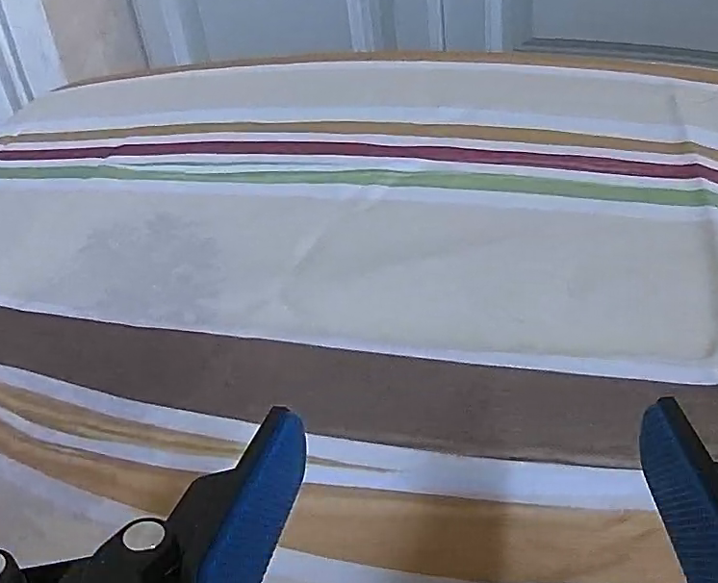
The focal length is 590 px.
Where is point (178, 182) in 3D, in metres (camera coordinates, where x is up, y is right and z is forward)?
(0.052, -0.091, 0.280)

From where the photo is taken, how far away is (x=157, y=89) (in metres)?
0.37

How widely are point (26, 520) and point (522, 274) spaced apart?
0.19 m

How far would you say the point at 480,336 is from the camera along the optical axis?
18.4cm

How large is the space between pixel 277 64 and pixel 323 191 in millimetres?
157

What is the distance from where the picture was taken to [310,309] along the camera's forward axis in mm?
205

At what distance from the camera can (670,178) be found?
0.742 ft

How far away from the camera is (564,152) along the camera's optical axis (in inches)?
9.85

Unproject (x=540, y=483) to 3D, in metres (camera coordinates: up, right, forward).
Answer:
(-0.052, 0.046, 0.145)

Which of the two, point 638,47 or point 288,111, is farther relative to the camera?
point 638,47

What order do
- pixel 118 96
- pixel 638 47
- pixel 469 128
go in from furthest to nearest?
pixel 638 47
pixel 118 96
pixel 469 128

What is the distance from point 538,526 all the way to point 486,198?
13.8cm

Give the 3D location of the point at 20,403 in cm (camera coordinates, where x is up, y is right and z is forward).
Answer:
(-4.2, -13.0, 19.5)

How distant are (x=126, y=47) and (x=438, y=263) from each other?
2.189 ft

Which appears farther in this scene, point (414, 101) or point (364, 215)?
point (414, 101)

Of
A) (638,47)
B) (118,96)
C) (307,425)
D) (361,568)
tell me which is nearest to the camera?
(361,568)

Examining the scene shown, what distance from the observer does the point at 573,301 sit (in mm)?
188

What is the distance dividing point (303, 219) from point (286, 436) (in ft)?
0.46

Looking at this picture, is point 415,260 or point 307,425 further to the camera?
point 415,260

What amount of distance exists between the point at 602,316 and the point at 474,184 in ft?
0.28

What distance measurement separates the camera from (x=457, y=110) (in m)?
0.29

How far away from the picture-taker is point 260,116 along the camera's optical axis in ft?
1.03

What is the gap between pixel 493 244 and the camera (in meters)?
0.21
